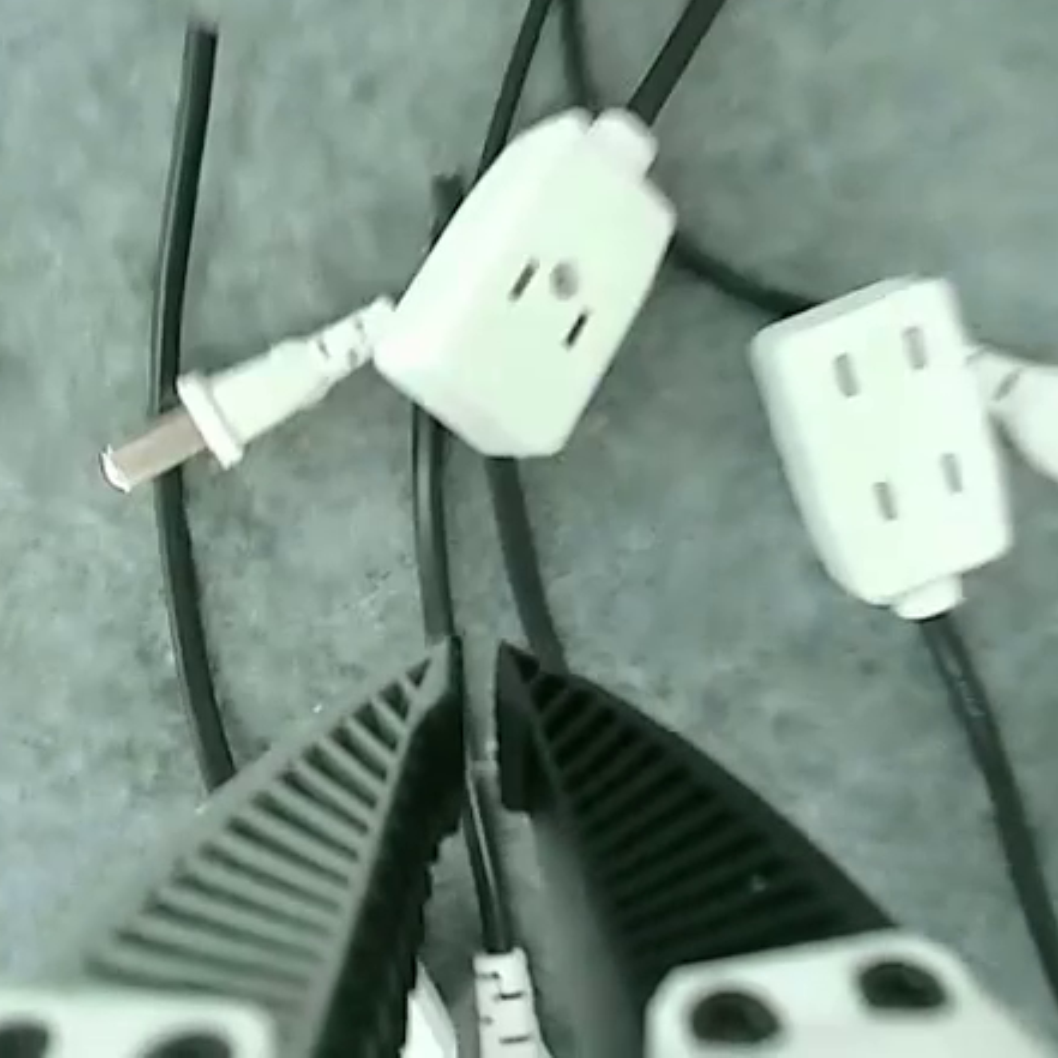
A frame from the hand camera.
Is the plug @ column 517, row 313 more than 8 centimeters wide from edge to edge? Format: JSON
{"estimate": false}
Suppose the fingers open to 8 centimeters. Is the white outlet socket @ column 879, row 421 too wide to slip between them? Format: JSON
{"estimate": false}
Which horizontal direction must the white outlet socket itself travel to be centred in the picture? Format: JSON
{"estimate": "left"}
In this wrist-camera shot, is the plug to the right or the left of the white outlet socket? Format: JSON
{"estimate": "left"}
